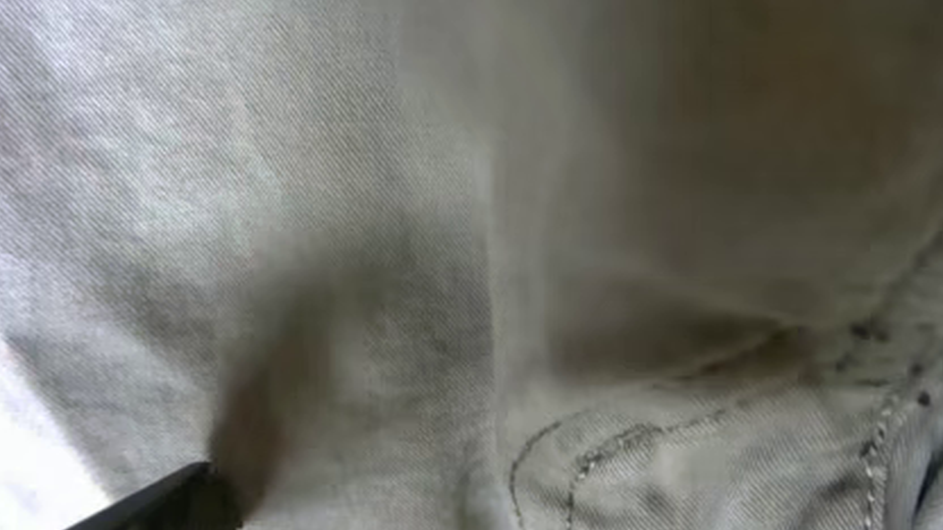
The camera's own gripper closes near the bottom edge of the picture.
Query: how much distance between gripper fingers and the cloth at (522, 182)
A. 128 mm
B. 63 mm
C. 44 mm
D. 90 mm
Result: C. 44 mm
